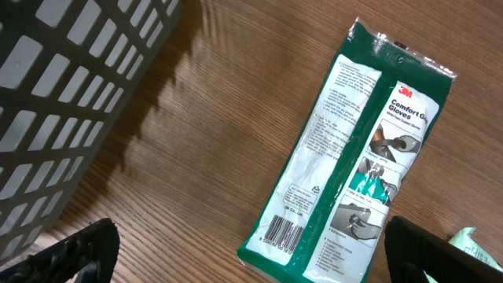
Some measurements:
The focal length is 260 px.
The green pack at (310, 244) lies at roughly 27cm from the camera.
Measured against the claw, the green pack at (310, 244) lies right.
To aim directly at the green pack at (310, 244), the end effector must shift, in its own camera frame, down.
